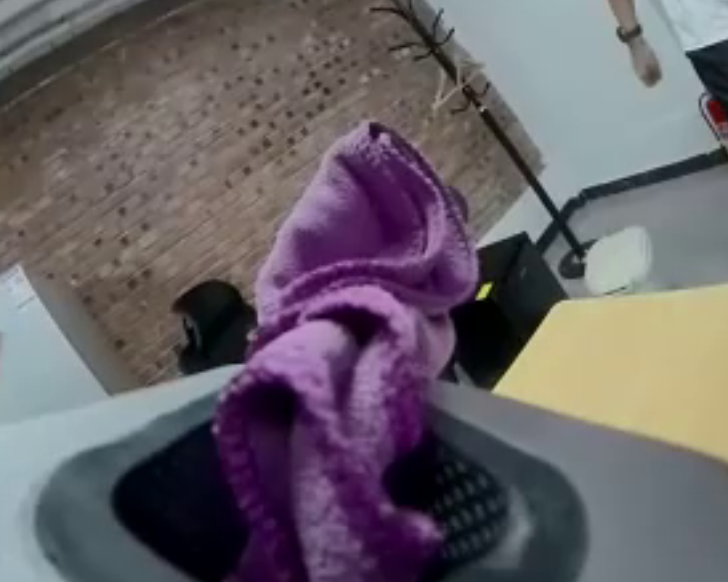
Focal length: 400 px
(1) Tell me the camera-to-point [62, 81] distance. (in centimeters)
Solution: 142
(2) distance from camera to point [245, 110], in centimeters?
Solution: 179
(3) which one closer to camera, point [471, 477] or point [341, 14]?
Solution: point [471, 477]
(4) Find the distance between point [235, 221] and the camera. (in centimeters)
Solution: 179
